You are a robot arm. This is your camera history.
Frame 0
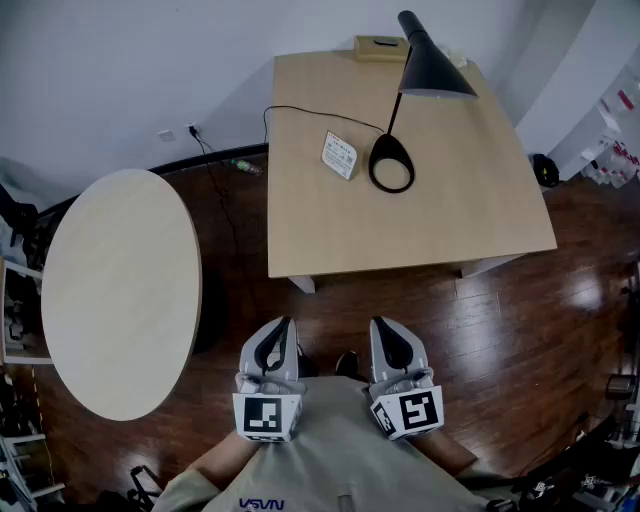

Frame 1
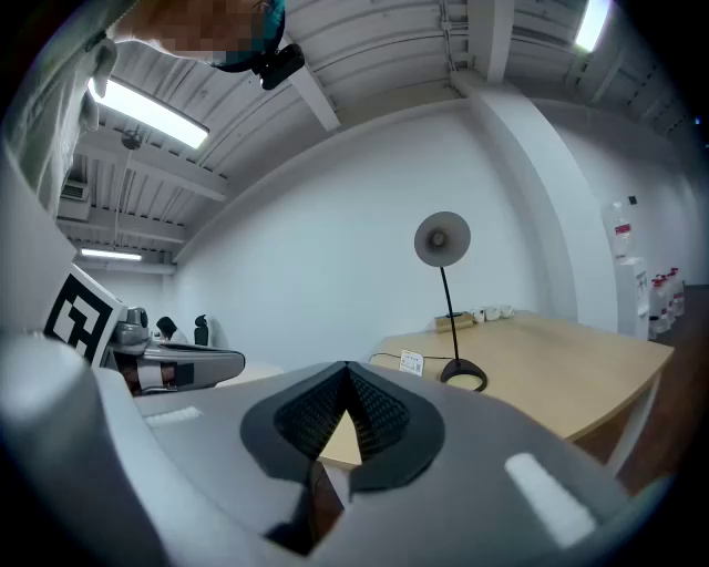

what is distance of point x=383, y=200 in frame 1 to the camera Approx. 1.235 m.
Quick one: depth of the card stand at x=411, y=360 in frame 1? Approx. 0.515 m.
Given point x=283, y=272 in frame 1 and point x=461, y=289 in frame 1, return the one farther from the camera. Point x=283, y=272 in frame 1.
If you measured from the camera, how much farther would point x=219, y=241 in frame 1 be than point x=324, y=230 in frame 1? Approx. 0.608 m.
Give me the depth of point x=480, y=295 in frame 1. Approx. 0.974 m.
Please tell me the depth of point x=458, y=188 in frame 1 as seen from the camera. Approx. 1.034 m.
